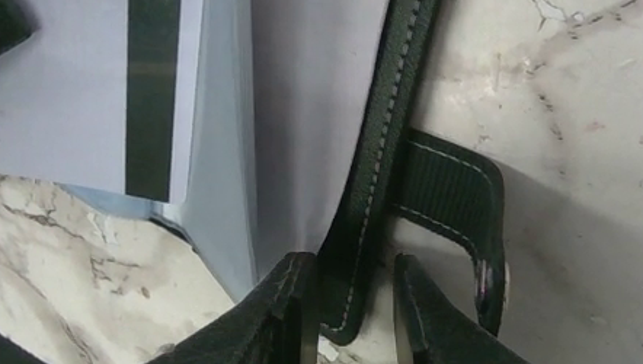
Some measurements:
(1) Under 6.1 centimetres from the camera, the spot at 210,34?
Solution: no
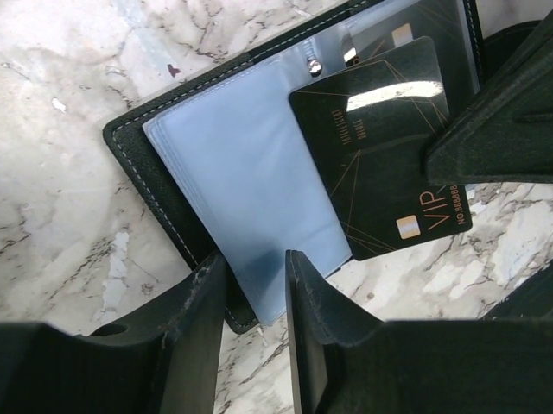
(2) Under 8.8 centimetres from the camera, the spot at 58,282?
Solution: no
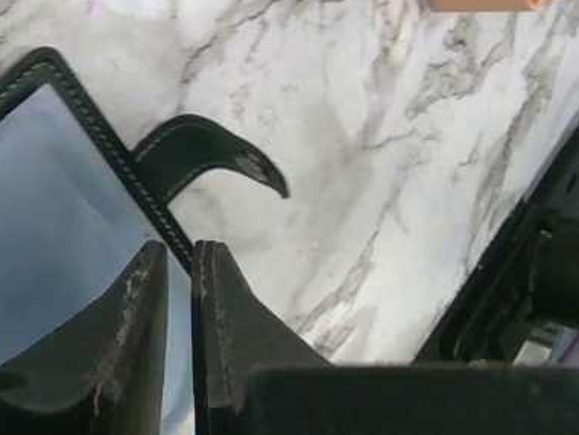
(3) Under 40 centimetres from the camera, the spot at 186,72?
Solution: yes
